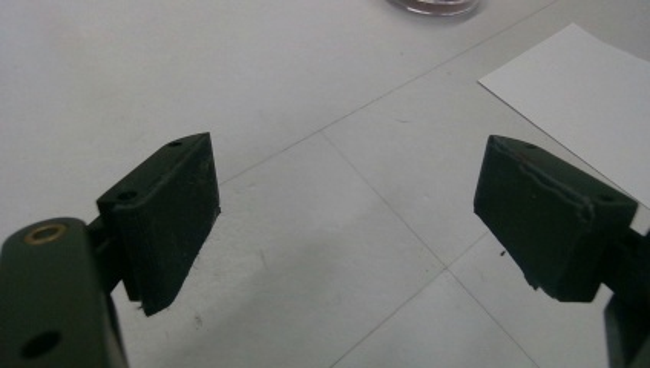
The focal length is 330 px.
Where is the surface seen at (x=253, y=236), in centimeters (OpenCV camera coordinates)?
(-3.1, 2.3, 14.5)

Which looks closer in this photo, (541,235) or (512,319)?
(541,235)

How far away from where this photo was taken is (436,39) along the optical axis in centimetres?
22.5

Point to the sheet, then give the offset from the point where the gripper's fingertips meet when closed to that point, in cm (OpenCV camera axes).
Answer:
[583, 92], offset (15.4, -5.1, 9.5)

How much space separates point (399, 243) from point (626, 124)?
0.518 feet

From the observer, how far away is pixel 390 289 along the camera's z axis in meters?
0.136

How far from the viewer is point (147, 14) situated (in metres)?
0.225

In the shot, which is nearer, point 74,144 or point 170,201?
point 170,201

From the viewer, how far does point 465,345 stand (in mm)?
126

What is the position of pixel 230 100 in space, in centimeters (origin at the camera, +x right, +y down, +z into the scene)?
(-5.3, -4.7, 18.7)

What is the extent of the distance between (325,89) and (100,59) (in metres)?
0.138

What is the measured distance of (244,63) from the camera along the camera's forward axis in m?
0.204

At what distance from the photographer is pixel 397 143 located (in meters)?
0.177

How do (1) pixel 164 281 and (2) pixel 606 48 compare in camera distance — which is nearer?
(1) pixel 164 281

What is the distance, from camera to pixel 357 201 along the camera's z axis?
0.157 meters

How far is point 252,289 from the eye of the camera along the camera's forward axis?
0.438 feet

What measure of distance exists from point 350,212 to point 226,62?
12.4 centimetres

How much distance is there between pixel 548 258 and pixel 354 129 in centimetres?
12.0
